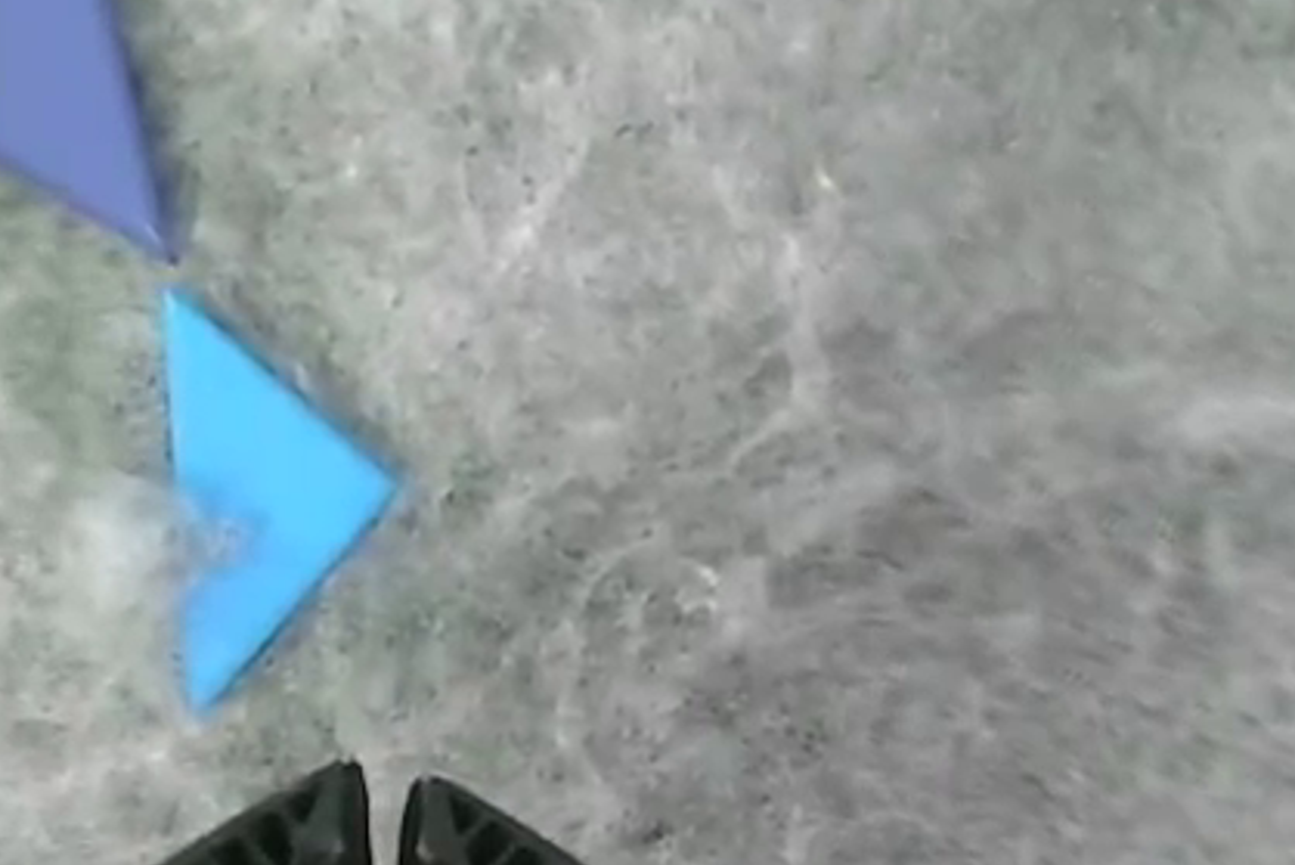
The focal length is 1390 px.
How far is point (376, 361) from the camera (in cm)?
16.3
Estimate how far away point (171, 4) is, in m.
0.162
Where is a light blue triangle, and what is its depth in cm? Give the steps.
Location: (255, 503)
Opposite edges: (183, 500), (394, 488)
Size in pixels = √((394 − 183)² + (500 − 488)²) = 211 px
Real size ≈ 2.4 cm
Depth = focal length × real size ÷ size in pixels = 1390 × 2.4 ÷ 211 = 15.8 cm
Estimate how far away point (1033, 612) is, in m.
0.164
